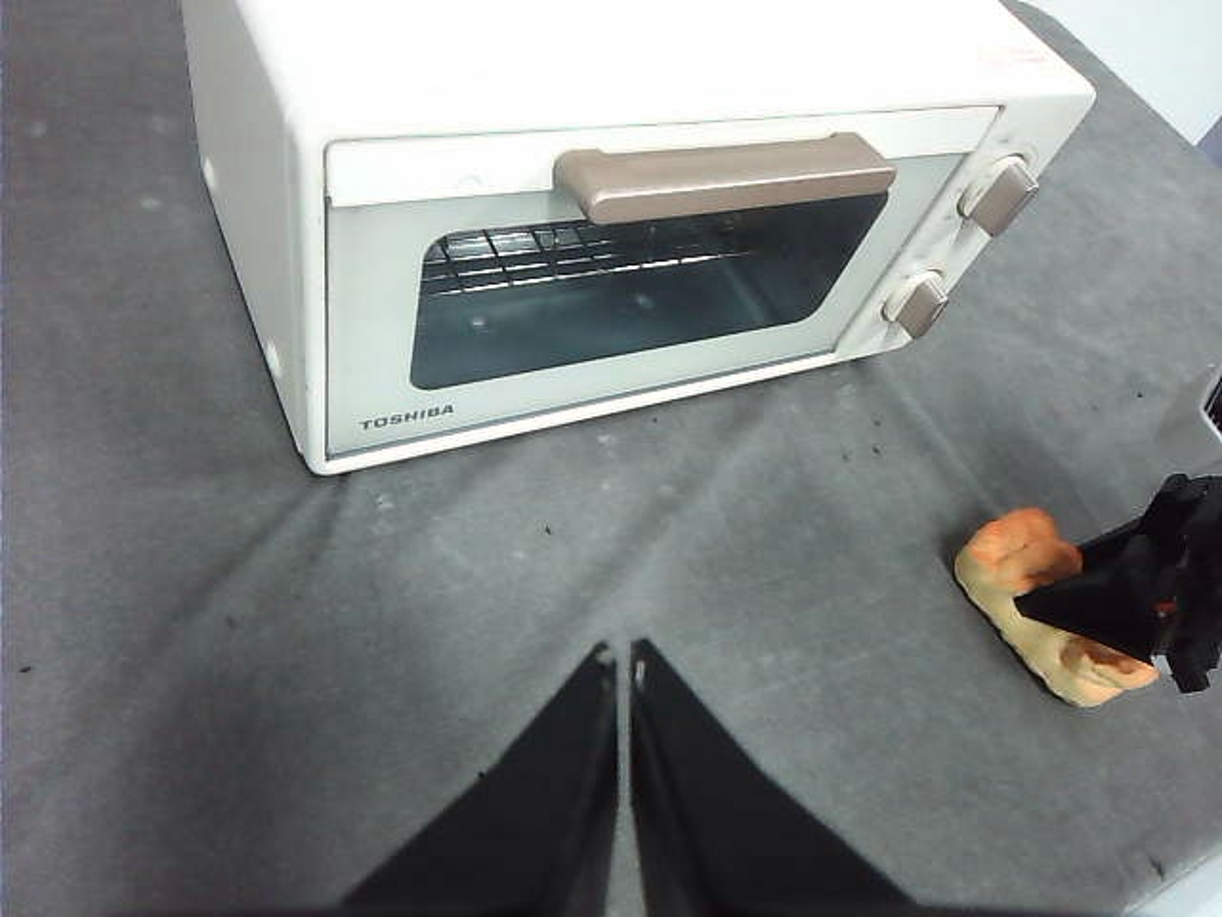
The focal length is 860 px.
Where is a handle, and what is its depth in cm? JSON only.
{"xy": [715, 180], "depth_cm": 29.8}
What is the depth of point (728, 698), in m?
0.40
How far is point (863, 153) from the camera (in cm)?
34.0
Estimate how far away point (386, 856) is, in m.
0.33
